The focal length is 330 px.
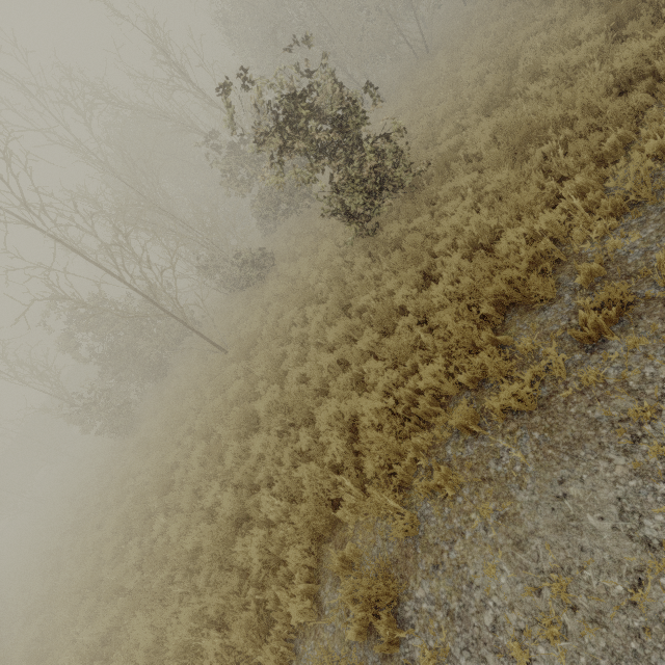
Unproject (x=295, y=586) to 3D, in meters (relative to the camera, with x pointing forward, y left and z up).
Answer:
(4.30, 0.48, -3.29)

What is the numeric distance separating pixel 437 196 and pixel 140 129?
2776 centimetres

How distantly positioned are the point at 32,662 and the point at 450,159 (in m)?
17.5

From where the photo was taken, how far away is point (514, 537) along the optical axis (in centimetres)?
311

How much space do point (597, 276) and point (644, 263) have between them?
16.8 inches

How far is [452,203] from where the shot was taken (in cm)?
721

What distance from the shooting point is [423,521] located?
3.84 meters

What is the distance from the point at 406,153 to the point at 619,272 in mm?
6118

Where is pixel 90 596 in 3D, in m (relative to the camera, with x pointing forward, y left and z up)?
(9.00, 6.54, -7.16)

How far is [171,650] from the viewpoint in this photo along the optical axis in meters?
5.04

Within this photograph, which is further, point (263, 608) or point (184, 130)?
point (184, 130)

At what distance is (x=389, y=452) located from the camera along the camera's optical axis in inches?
176

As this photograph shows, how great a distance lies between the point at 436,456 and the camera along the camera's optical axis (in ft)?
13.8

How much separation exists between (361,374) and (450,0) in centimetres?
3094

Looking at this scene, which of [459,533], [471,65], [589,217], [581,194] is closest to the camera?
[459,533]

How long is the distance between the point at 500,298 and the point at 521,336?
2.12 feet

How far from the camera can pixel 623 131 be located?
4969 millimetres

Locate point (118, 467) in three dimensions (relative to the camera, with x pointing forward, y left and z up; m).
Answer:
(15.74, 10.11, -6.37)

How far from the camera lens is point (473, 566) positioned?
322 cm

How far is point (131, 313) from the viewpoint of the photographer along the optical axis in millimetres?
11633

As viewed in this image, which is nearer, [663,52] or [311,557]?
[311,557]

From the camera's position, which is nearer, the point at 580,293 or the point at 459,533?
the point at 459,533

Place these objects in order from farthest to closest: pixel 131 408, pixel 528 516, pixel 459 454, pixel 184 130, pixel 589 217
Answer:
pixel 131 408 > pixel 184 130 > pixel 589 217 > pixel 459 454 > pixel 528 516
